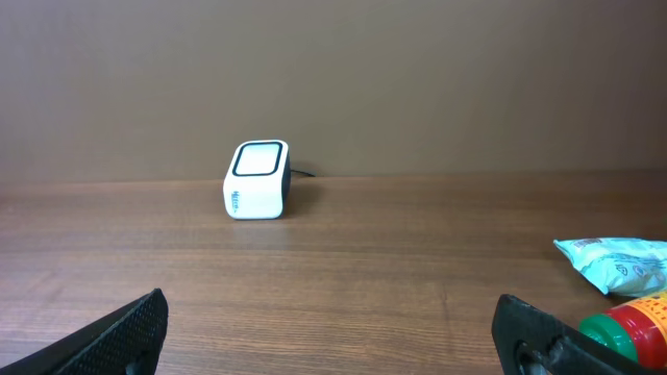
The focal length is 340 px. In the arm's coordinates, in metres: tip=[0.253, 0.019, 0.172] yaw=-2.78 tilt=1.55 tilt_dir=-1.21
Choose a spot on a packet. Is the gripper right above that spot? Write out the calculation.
Packet: at (621, 264)
Spot straight below the gripper: below the picture
Error right in the picture ≈ 0.261 m
Error up in the picture ≈ 0.181 m
Picture right, in the arm's axes = (cos(yaw), sin(yaw)) = (cos(-2.78), sin(-2.78)) = (-0.935, -0.354)
Picture up, in the arm's axes = (-sin(yaw), cos(yaw)) = (0.354, -0.935)
Move = error right × picture right + error up × picture up = 0.261 × (-0.935, -0.354) + 0.181 × (0.354, -0.935) = (-0.180, -0.262) m
New position = tip + move = (0.253, 0.019) + (-0.180, -0.262) = (0.073, -0.243) m
Length of the move = √((-0.180)² + (-0.262)²) = 0.318 m
Lined up (within 0.02 m)? 0.318 ≥ 0.02, so no
